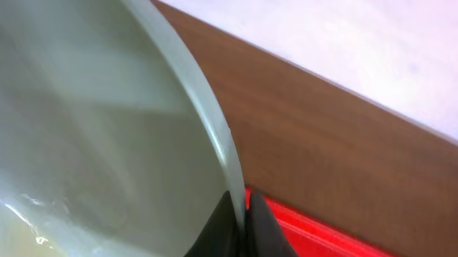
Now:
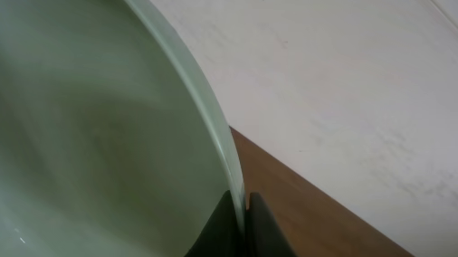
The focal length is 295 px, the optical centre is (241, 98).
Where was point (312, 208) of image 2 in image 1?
[416, 147]
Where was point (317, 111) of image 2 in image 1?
[408, 34]
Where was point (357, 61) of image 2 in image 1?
out of view
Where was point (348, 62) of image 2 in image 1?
out of view
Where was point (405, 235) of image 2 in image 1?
out of view
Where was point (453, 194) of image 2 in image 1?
out of view
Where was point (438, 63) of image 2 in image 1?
out of view
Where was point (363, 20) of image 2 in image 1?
out of view
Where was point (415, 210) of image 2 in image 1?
out of view
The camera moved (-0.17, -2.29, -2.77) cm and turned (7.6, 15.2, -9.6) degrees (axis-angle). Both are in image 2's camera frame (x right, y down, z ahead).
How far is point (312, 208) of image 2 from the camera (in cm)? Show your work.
Same point in image 1: (416, 147)
Lens distortion: small
With the camera's turn undone = (416, 147) rotated by (-7.6, -15.2, 9.6) degrees = (314, 201)
Shift in y = 201 - 208 = -7 px, too small to triangulate
Estimated depth: about 57.1 cm
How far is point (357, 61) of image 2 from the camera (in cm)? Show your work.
Same point in image 1: out of view, so can't triangulate
Estimated depth: about 42.0 cm
